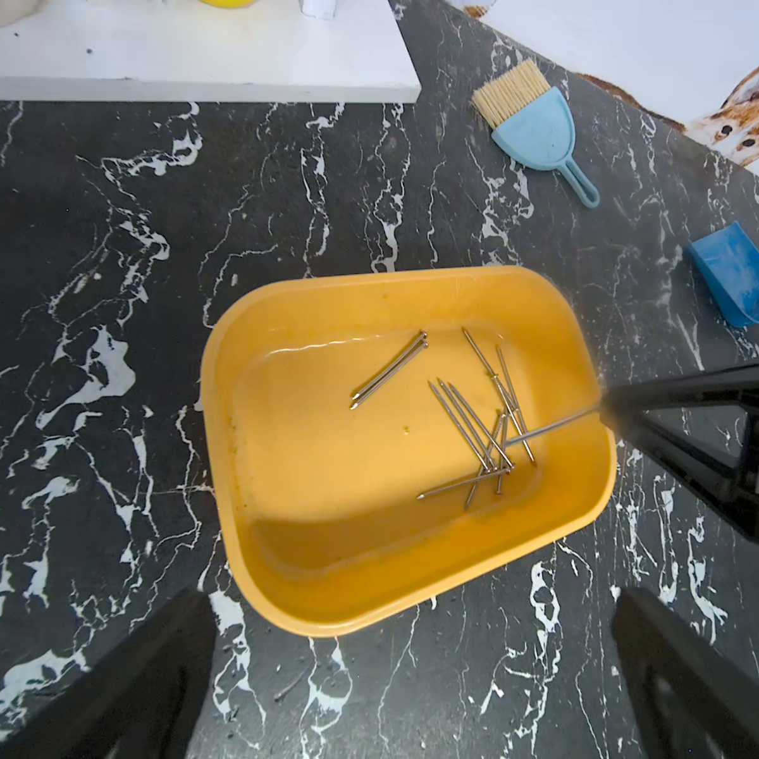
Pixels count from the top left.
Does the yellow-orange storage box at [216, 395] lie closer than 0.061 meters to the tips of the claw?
no
